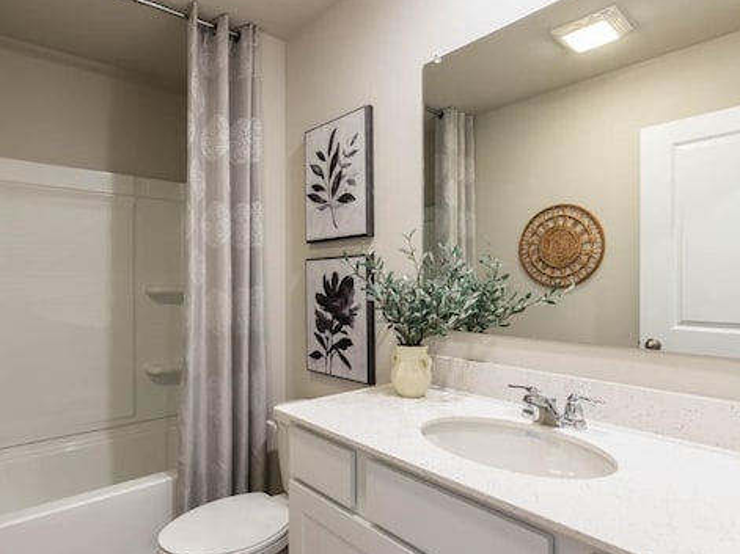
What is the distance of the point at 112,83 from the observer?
252 cm

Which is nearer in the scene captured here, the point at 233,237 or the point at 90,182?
the point at 233,237

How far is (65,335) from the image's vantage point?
7.45 ft

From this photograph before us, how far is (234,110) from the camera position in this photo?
6.52 feet

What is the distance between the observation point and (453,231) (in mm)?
1506

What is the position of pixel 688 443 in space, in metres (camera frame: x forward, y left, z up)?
(1.06, -0.68, -0.36)

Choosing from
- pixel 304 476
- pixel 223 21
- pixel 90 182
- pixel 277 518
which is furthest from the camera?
pixel 90 182

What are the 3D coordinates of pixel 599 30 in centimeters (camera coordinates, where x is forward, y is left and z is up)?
(123, -58, 63)

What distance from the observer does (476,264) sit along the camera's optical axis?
146 cm

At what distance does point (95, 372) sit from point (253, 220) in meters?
1.31

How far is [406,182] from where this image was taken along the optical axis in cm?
163

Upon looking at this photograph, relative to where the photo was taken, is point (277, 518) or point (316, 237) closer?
point (277, 518)

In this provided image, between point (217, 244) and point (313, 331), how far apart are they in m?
0.55

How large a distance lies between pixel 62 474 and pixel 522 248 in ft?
8.03

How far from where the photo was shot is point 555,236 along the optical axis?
1.31 metres

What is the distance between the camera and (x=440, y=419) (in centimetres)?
122

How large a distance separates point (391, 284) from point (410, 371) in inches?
10.7

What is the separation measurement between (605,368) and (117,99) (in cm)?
277

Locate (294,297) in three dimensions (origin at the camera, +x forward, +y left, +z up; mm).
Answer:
(2112, 359, -95)

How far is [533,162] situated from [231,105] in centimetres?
133

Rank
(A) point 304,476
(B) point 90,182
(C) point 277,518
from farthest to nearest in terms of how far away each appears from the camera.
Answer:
(B) point 90,182
(C) point 277,518
(A) point 304,476

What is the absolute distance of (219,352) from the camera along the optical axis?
1868 mm

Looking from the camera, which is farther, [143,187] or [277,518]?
[143,187]
